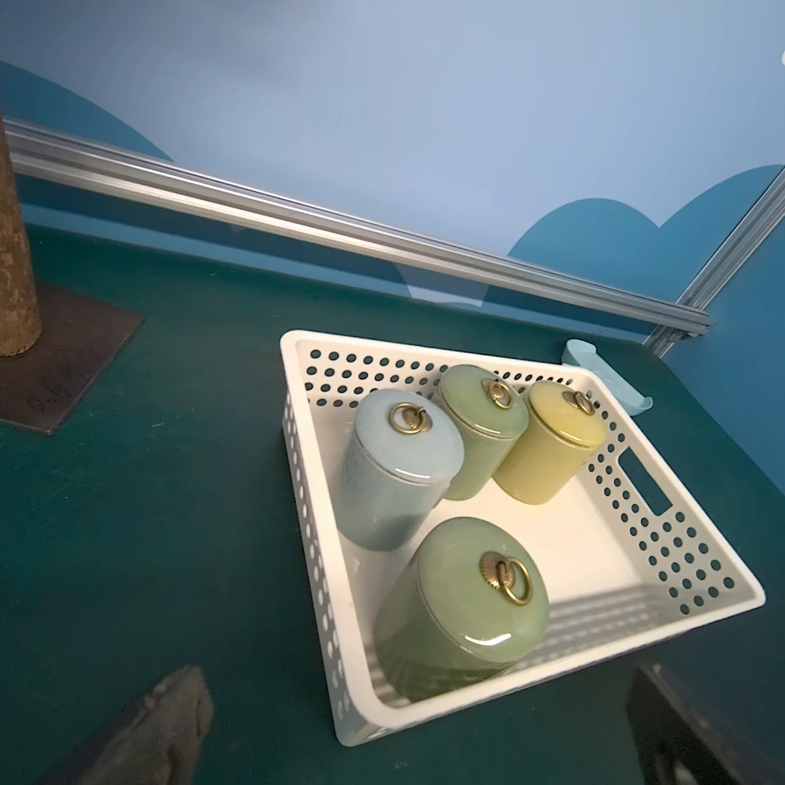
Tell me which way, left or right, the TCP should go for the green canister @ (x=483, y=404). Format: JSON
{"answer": "right"}

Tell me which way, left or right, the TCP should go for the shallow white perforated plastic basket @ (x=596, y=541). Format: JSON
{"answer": "right"}

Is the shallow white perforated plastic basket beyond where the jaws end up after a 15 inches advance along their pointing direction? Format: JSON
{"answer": false}

